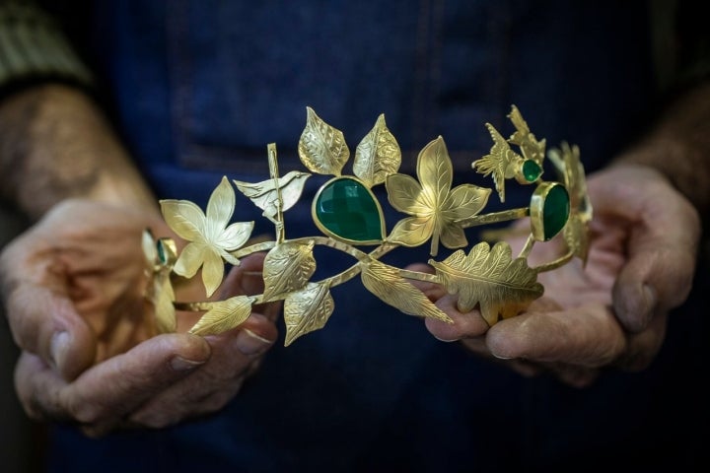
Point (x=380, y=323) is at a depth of 0.467 meters.
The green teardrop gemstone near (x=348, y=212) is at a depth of 0.361 meters.
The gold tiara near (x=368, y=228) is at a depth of 0.363 meters.
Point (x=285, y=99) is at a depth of 0.462 meters.
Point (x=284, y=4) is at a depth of 0.454 meters.
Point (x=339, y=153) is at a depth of 0.363 meters.
